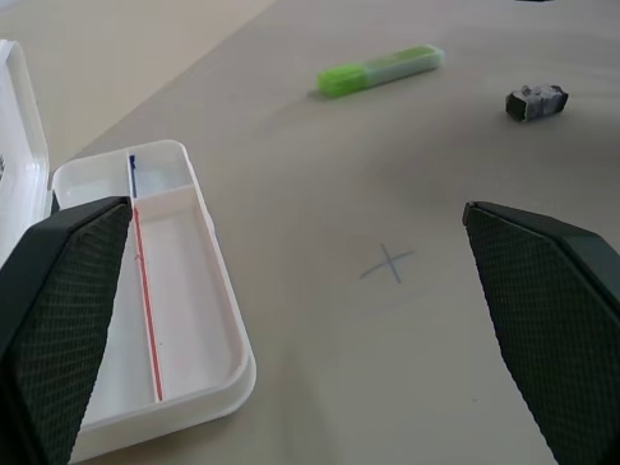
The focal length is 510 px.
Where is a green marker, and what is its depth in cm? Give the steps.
Location: (339, 80)
Edges: (318, 87), (443, 51)
Span in the image = sqrt((443 - 318)^2 + (87 - 51)^2) = 130 px
Actual span: about 11.3 cm
Depth = focal length * actual span / span in the image = 510 * 11.3 / 130 = 44.3 cm
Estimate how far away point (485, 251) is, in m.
0.10
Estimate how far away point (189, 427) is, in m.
0.19
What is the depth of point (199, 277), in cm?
25.0
